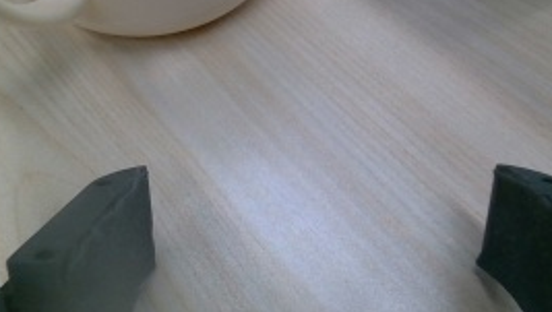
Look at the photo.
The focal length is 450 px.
The distance from the camera to pixel [172, 79] comes out to 13 cm.
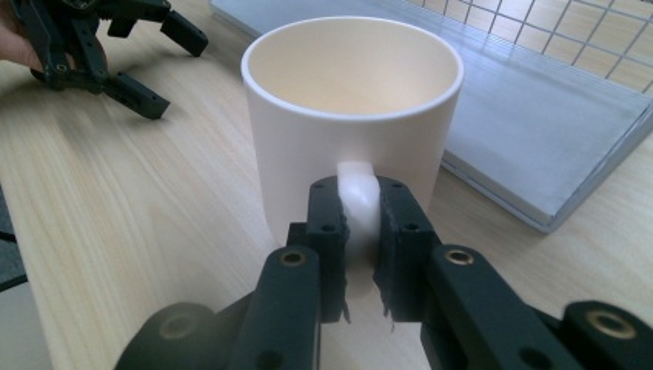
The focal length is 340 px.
The distance from the camera to pixel [370, 188] comes out to 9 cm.
